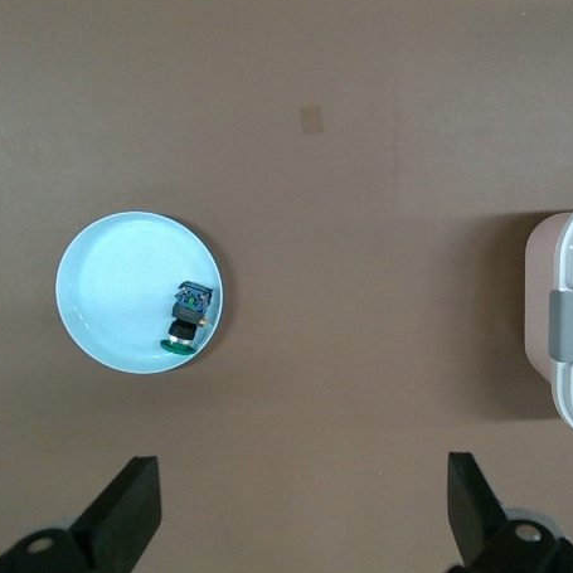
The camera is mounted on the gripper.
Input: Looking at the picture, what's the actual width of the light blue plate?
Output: The breadth of the light blue plate is about 7.2 inches.
